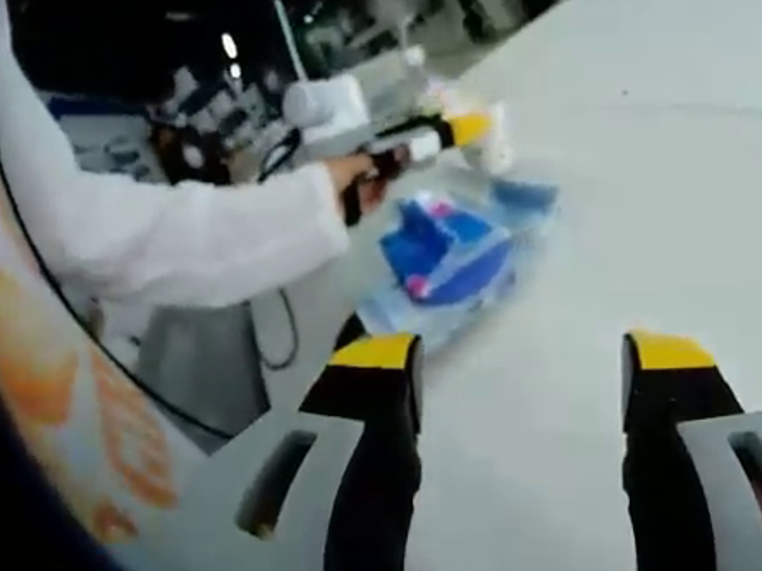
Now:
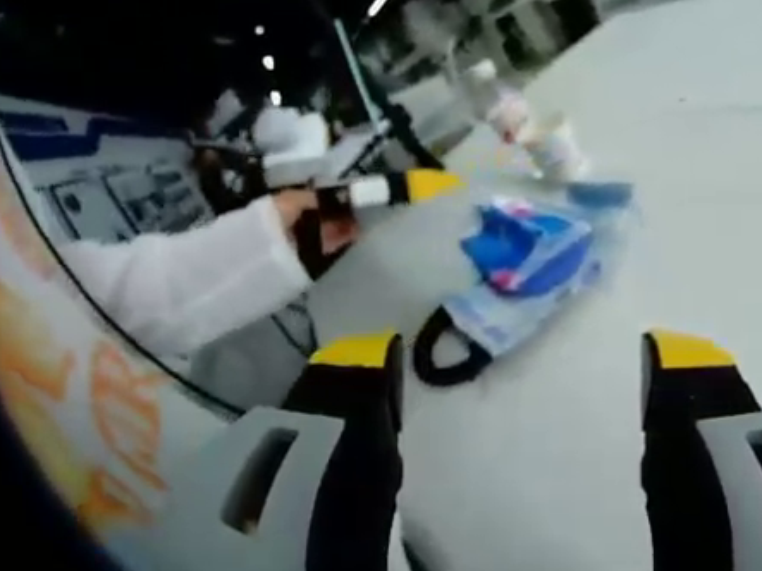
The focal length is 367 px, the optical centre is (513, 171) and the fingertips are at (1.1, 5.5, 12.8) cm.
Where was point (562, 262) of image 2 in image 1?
[476, 270]
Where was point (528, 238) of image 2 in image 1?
[442, 243]
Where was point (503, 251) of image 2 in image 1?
[418, 255]
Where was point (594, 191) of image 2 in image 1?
[517, 191]
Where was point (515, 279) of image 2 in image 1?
[427, 286]
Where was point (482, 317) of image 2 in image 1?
[393, 324]
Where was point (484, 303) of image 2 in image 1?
[396, 309]
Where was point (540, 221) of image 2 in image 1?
[457, 223]
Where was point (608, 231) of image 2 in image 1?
[527, 237]
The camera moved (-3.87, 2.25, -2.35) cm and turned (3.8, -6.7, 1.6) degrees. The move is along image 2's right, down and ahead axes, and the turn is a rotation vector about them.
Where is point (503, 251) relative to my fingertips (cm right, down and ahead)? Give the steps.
Match in image 1: (418, 255)
Lens distortion: too large to triangulate
Depth by eye ≈ 36.6 cm
Right of the camera ≈ -1.1 cm
Down from the camera ≈ 8.2 cm
From the fingertips = (right, down, depth) − fingertips = (-1.1, 8.2, 36.6) − (1.1, 5.5, 12.8) = (-2.2, 2.7, 23.8) cm
Would closing now pinch that exact spot? no
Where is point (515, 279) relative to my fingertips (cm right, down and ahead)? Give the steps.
Match in image 1: (427, 286)
Lens distortion: too large to triangulate
Depth by eye ≈ 31.3 cm
Right of the camera ≈ 0.1 cm
Down from the camera ≈ 9.5 cm
From the fingertips = (right, down, depth) − fingertips = (0.1, 9.5, 31.3) − (1.1, 5.5, 12.8) = (-1.0, 4.0, 18.5) cm
Would closing now pinch that exact spot? no
